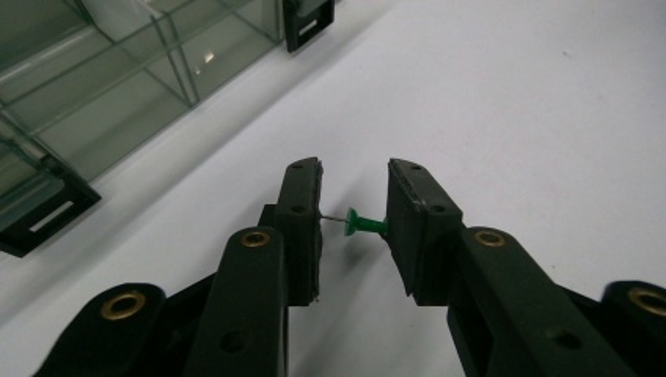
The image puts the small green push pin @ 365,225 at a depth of 108 mm.
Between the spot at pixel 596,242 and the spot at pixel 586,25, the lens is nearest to the spot at pixel 596,242.
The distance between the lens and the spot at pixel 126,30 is 121 mm.
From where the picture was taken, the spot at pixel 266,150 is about 129 mm away.
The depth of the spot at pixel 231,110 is 135 mm.
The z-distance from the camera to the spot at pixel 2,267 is 103 mm.
